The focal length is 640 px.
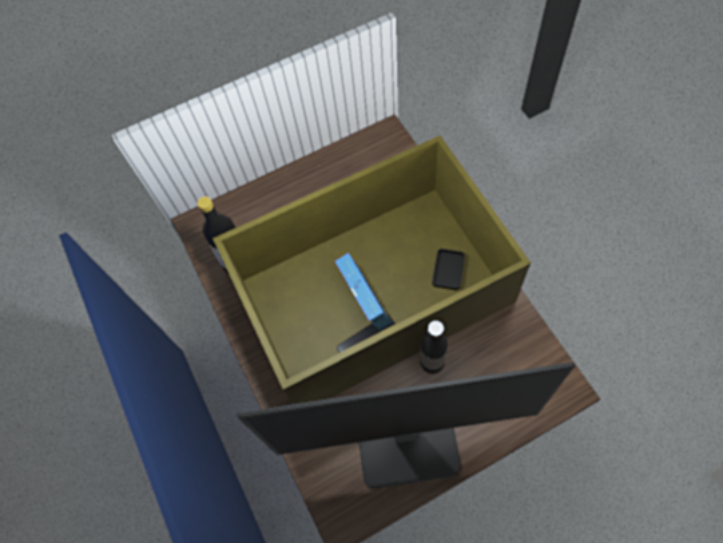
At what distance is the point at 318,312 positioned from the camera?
5.299 ft

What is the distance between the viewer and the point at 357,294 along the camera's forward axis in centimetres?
152.5

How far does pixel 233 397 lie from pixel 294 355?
0.912 meters

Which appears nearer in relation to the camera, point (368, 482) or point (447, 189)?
point (368, 482)

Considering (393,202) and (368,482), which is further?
(393,202)

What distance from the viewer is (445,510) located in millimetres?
2161

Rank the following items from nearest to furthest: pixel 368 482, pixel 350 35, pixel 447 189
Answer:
pixel 368 482 < pixel 350 35 < pixel 447 189

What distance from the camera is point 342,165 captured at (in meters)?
1.811

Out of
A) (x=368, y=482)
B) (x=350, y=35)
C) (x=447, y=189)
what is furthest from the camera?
(x=447, y=189)

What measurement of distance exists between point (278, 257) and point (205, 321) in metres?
0.988

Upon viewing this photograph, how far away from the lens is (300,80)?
5.197ft

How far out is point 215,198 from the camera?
5.872 ft

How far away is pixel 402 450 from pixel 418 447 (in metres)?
0.037

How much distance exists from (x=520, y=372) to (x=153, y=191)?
1069mm

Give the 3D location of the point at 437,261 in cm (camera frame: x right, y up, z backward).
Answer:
(19.8, 2.6, -165.1)

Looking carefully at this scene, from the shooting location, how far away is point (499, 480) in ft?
7.185

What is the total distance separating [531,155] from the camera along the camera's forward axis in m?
2.765

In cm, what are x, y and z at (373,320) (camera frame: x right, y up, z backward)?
(2.8, -11.5, -150.4)

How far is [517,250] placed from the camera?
1.411 metres

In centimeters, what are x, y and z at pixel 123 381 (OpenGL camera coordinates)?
(-54.1, -25.1, -146.6)

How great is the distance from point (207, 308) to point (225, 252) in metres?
1.149

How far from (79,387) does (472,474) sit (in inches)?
65.65
